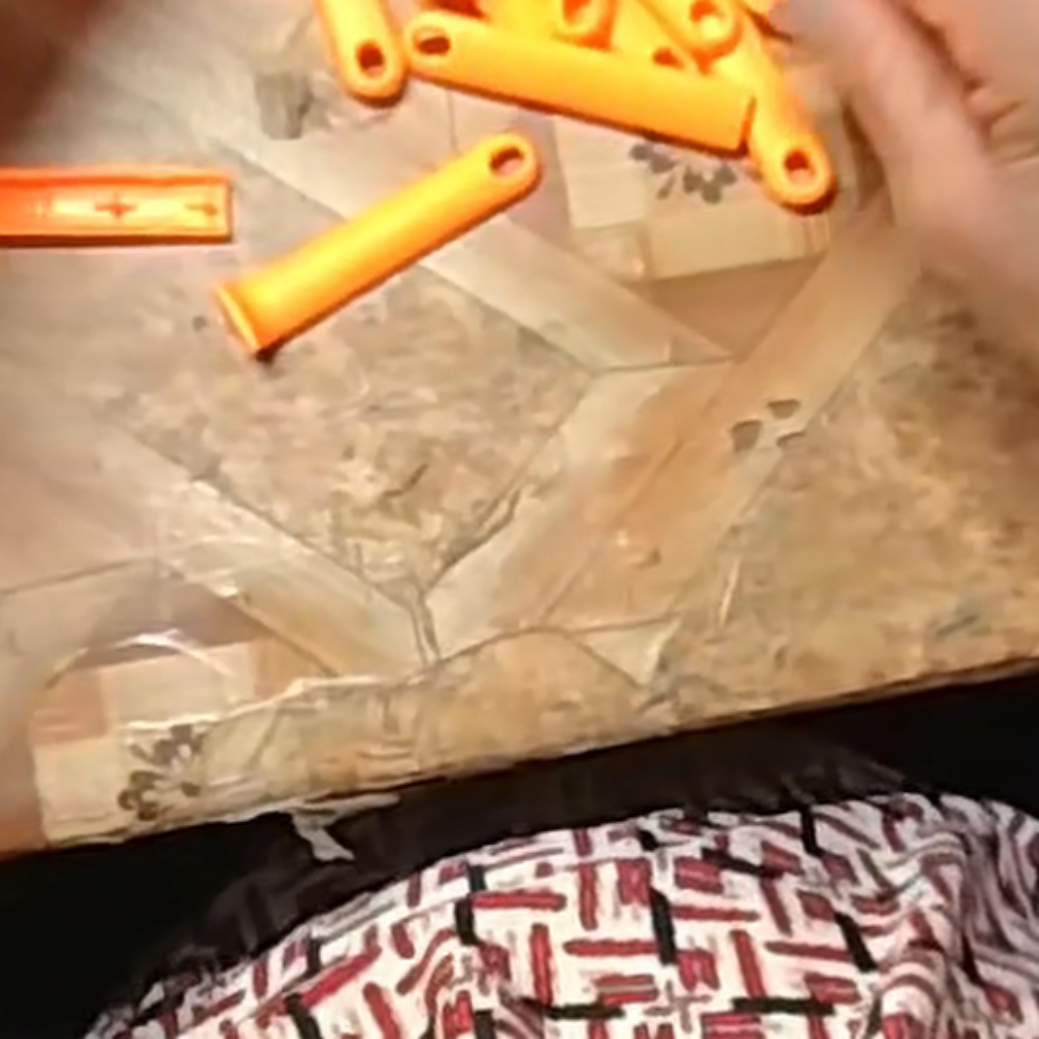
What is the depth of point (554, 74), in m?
0.33
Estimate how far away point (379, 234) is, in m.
0.33
